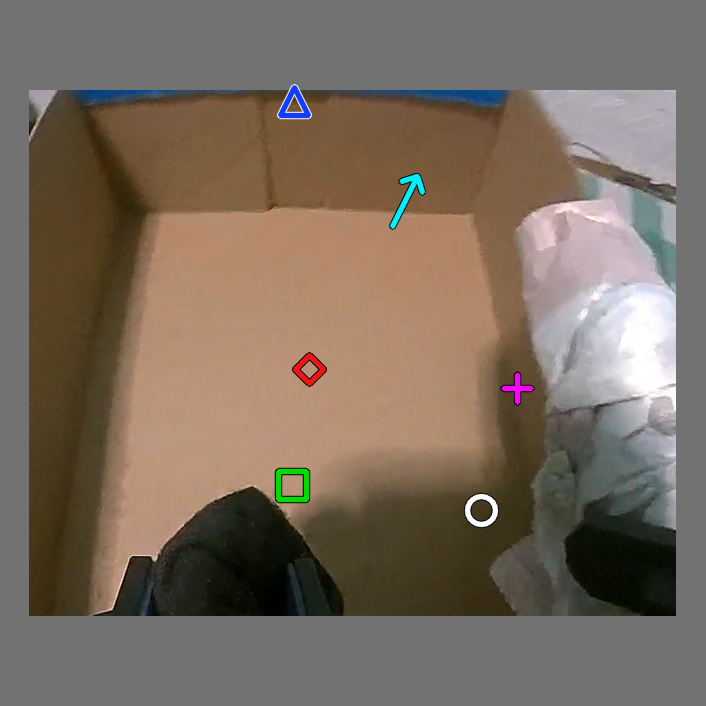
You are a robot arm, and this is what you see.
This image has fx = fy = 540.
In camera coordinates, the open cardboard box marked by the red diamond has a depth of 26.9 centimeters.
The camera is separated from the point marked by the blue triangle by 25.3 centimeters.
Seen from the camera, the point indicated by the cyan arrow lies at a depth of 30.0 centimeters.
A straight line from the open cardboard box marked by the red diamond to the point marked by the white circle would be 10.9 centimeters long.
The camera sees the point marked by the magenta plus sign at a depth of 26.3 centimeters.
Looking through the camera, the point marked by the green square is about 23.8 centimeters away.
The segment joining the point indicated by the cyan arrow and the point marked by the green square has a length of 18.5 centimeters.
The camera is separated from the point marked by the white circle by 24.4 centimeters.
